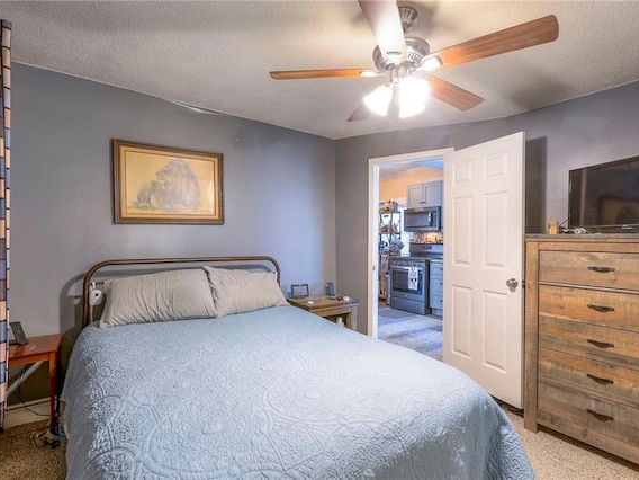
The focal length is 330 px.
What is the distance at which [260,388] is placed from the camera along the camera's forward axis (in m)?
1.31

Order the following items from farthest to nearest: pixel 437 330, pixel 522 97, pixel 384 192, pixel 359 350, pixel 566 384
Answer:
pixel 384 192 → pixel 437 330 → pixel 522 97 → pixel 566 384 → pixel 359 350

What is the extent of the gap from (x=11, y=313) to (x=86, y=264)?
50cm

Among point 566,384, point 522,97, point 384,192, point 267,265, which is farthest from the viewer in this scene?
point 384,192

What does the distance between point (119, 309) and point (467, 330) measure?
269 centimetres

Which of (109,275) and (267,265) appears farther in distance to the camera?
(267,265)

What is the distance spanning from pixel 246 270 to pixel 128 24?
1981 millimetres

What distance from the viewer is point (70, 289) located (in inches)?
99.2

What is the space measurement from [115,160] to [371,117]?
216 cm

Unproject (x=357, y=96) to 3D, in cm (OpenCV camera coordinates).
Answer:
(30, -113, 262)

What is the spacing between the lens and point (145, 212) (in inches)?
110

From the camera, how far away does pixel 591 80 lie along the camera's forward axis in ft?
7.24

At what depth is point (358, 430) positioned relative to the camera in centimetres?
103

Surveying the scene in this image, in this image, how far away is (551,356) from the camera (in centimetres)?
209

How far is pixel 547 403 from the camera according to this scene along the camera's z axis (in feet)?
6.92

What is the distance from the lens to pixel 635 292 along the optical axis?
1748 mm

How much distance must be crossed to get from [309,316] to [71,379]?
56.4 inches

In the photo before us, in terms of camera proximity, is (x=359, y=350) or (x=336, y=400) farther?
(x=359, y=350)

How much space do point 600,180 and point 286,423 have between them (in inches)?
95.9

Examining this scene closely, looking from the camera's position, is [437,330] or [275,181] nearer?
[275,181]

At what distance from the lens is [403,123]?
3.23 meters

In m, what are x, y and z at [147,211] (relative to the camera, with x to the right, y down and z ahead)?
(-1.39, -0.23, 2.79)

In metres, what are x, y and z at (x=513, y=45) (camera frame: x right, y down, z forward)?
(0.82, -0.82, 1.37)
